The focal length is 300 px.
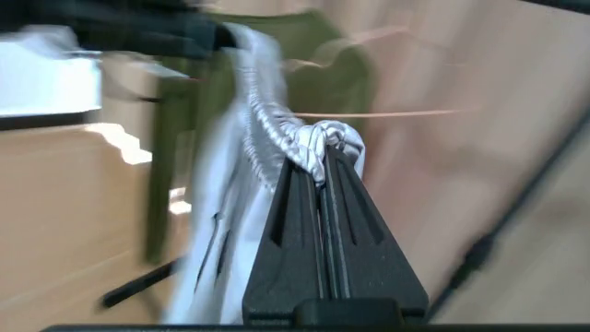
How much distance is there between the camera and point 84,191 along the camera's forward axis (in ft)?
4.37

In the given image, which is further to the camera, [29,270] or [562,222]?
[29,270]

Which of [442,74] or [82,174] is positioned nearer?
[442,74]

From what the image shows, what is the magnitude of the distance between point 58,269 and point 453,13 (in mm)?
1387

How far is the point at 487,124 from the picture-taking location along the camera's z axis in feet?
2.01

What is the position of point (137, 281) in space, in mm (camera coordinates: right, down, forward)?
(-543, 398, 1020)

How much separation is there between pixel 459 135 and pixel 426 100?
0.347 feet

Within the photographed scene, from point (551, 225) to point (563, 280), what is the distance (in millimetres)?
118

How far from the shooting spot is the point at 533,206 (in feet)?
1.95

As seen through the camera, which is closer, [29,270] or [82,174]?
[29,270]

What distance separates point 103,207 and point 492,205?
1.42m

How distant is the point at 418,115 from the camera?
2.273 ft

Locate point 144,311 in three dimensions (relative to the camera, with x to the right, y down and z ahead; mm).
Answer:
(-489, 469, 956)

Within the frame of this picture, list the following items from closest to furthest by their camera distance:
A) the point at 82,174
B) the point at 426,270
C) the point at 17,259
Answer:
the point at 426,270 → the point at 17,259 → the point at 82,174

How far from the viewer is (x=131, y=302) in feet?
3.19

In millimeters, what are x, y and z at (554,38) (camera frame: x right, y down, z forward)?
(456, -226, 517)

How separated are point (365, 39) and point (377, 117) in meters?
0.19

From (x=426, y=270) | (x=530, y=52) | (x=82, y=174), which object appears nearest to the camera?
(x=530, y=52)

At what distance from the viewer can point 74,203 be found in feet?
4.15

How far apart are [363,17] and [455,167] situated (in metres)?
0.42

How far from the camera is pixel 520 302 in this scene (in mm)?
645

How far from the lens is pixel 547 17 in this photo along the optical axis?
51.8 centimetres

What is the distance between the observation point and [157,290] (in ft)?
3.37
